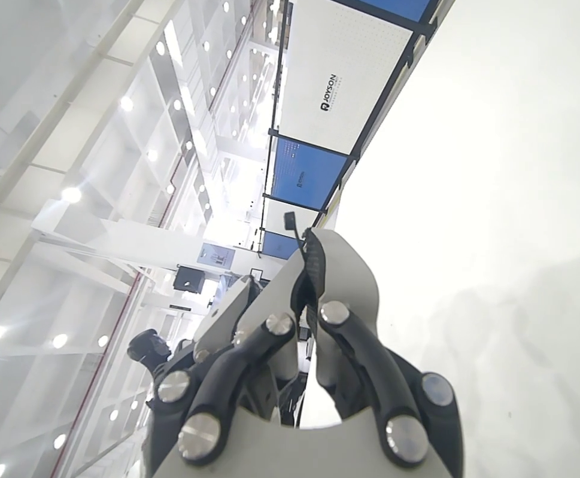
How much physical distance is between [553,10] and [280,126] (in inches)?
113.54

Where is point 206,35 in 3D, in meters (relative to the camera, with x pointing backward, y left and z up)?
(-6.721, 1.864, 4.731)

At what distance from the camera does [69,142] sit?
14.283ft

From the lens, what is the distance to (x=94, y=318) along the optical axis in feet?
18.579

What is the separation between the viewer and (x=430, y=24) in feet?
5.915

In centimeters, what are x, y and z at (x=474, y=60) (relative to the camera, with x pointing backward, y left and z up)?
(-24.5, -17.3, 16.5)

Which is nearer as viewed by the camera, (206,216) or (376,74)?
(376,74)

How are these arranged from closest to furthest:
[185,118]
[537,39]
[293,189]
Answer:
[537,39] → [293,189] → [185,118]

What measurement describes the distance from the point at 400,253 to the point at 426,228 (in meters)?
0.047

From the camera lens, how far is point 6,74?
12.799 ft

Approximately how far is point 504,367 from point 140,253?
19.146ft

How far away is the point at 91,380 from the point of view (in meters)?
5.804

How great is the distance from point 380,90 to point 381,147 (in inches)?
86.65

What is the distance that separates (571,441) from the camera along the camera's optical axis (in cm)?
9.7

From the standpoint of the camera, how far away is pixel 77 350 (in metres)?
5.368

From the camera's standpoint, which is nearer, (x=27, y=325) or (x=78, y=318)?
(x=27, y=325)

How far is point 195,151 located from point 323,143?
544.1 centimetres

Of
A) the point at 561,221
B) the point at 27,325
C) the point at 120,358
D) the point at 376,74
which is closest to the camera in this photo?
the point at 561,221

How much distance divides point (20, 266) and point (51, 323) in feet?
5.034

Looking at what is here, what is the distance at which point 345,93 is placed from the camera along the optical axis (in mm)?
2370

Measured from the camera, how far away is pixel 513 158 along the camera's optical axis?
17.0 cm

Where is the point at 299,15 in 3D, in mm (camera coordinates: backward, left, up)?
(-2001, -90, 1586)
